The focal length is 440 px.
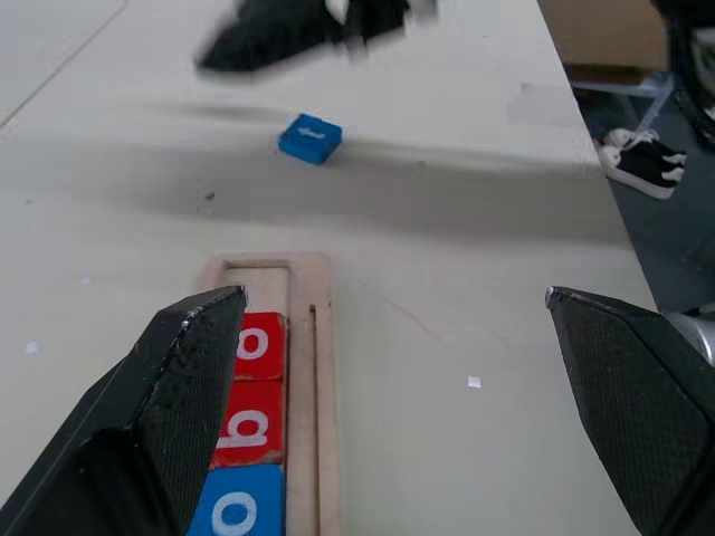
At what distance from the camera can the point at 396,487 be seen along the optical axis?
0.517 feet

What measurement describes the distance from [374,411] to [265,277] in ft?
0.27

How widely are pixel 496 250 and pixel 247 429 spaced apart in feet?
0.50

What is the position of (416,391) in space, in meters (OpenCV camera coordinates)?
(0.024, 0.050, 0.182)

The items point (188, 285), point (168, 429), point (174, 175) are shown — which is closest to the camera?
point (168, 429)

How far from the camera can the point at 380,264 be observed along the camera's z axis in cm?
22.3

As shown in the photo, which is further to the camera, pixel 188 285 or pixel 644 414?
pixel 188 285

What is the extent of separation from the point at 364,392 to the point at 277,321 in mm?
47

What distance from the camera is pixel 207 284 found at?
20.5cm

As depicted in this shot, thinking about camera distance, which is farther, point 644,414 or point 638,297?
point 638,297

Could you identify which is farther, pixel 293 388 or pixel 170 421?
pixel 293 388

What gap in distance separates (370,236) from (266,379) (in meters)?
0.10

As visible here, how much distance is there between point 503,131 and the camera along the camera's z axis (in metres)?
0.31

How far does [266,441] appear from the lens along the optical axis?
15.6 cm

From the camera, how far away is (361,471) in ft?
0.53

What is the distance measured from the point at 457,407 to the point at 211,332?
0.415 feet

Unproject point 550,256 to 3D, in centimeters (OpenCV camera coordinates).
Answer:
(10.3, -0.7, 23.6)

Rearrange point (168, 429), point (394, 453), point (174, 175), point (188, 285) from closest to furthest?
point (168, 429)
point (394, 453)
point (188, 285)
point (174, 175)

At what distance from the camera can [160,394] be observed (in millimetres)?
63

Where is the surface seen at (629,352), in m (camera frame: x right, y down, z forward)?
(0.045, 0.014, 0.072)

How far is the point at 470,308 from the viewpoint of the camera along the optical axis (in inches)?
8.27

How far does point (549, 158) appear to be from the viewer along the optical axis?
291mm
